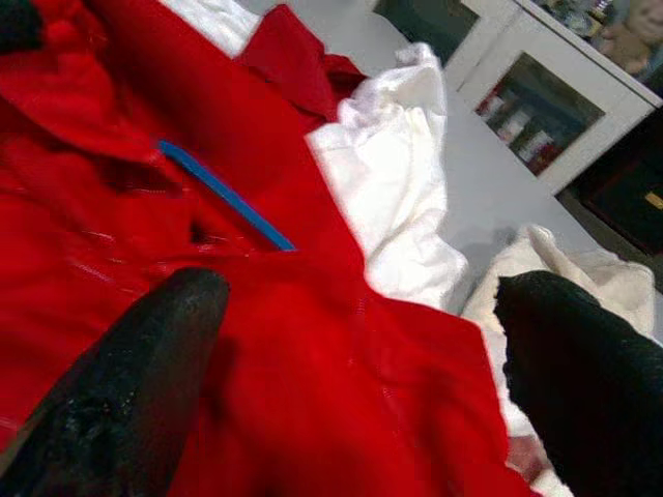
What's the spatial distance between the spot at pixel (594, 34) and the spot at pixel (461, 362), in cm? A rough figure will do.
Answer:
My estimate is 134 cm.
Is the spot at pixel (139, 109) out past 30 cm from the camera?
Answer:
No.
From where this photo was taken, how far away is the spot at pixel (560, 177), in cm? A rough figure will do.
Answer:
Close to 120 cm.
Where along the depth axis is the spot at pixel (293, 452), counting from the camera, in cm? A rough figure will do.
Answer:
Close to 12 cm.
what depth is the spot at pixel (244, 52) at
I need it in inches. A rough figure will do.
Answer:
Close to 14 in.
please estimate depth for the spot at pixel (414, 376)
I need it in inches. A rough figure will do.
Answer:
The camera is 7 in from the spot at pixel (414, 376).
